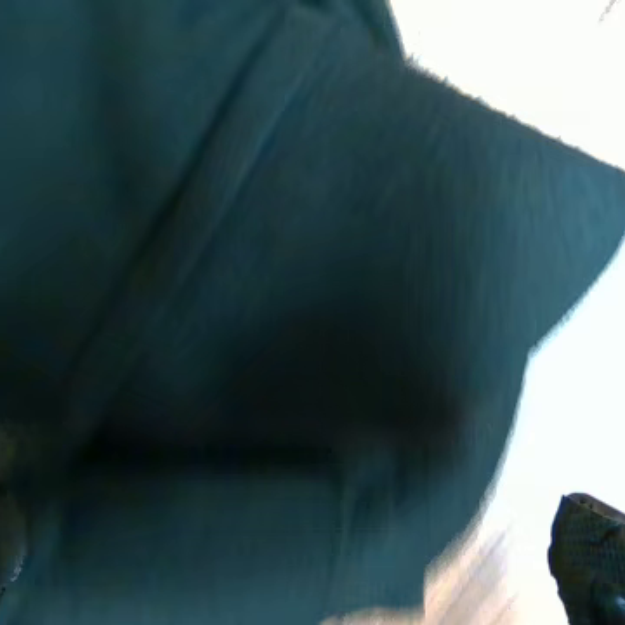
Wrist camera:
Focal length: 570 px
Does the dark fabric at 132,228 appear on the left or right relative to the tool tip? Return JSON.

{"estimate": "left"}

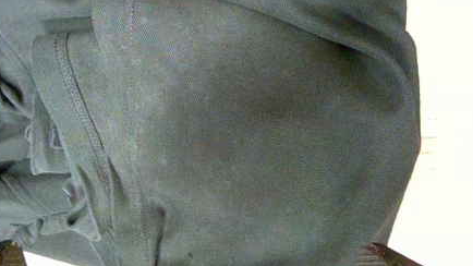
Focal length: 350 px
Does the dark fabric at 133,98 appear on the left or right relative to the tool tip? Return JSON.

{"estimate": "left"}

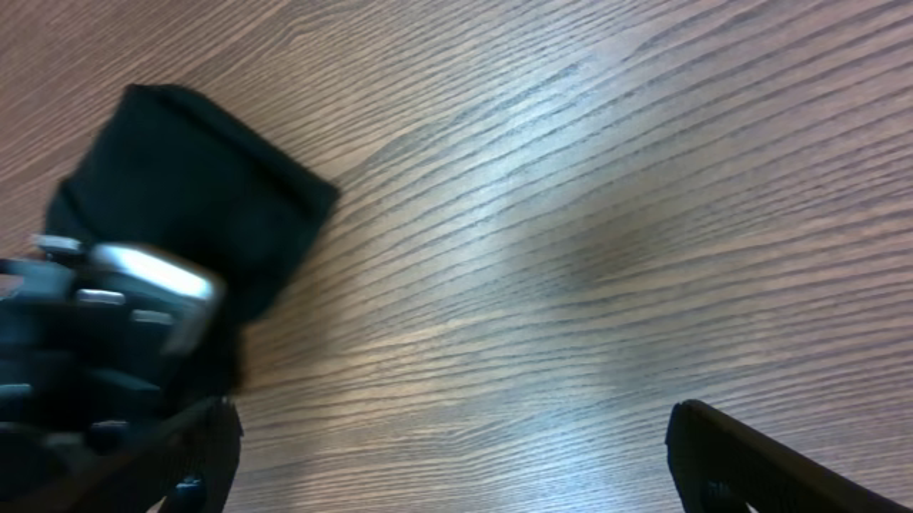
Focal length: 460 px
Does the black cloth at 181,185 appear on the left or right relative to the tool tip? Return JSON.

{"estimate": "left"}

